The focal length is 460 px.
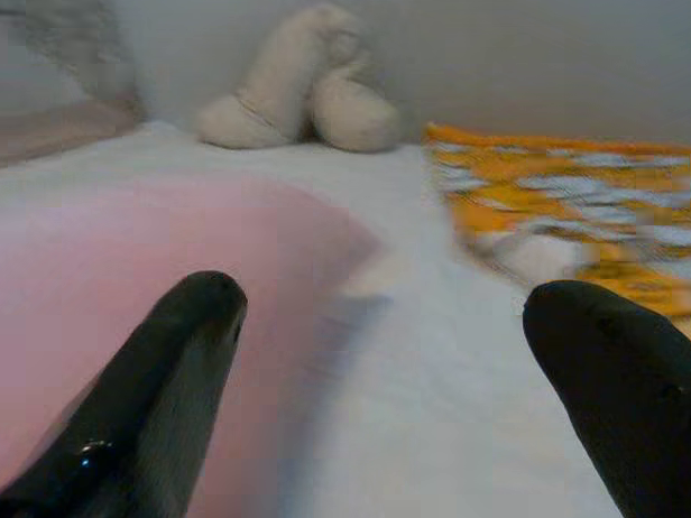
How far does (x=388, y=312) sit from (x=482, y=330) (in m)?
0.093

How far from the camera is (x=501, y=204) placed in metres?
0.738

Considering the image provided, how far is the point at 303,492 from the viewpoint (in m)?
0.275

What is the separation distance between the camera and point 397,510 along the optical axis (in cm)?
26.7

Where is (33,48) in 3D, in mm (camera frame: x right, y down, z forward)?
(-672, -453, 996)

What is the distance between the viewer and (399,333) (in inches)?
16.92

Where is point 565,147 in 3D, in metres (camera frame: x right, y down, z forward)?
(0.552, -0.279, 1.148)

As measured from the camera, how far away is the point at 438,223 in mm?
695

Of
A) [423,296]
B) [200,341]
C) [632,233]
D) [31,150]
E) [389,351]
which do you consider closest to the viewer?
[200,341]

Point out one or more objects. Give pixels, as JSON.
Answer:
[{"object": "pillow", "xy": [126, 271]}]

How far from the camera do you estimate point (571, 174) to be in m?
0.930

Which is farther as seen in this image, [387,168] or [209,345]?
[387,168]

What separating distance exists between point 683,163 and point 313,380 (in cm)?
110.4

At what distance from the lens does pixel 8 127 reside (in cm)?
92.8

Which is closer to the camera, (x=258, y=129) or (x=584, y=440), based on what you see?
(x=584, y=440)

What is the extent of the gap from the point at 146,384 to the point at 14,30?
1.208m

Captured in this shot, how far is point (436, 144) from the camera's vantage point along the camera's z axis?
1.123 metres

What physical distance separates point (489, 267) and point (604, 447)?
1.648 ft
